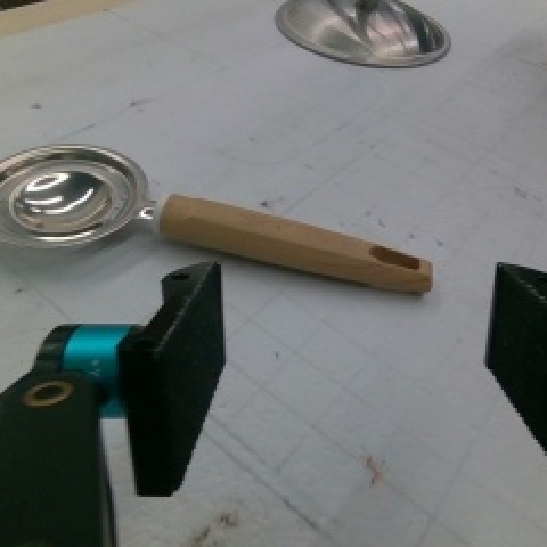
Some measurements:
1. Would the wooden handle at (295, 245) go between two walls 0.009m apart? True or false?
false
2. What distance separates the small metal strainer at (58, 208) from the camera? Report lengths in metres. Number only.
0.216
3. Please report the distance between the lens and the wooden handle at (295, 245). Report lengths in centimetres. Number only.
20.8
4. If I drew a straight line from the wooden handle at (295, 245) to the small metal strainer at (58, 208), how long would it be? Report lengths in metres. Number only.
0.106
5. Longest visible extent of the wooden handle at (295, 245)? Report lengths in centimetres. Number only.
11.8
